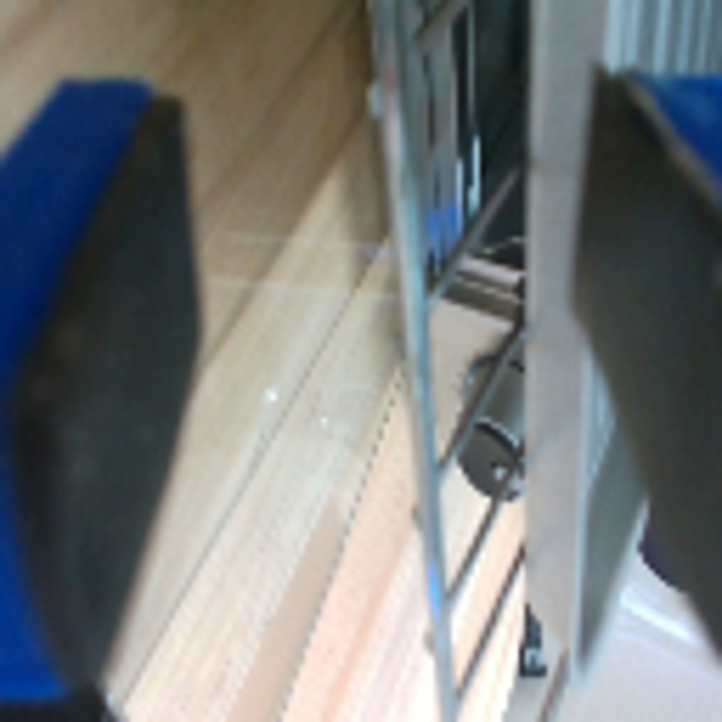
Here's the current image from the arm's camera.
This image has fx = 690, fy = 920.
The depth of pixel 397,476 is 316 mm.
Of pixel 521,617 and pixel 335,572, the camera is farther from pixel 521,617.
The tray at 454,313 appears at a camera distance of 272 mm.
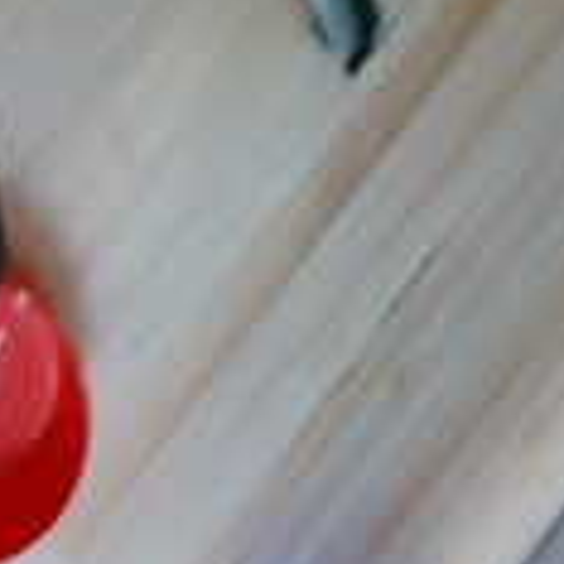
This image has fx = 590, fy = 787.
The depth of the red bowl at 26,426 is 352 mm.
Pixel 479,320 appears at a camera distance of 459 mm.
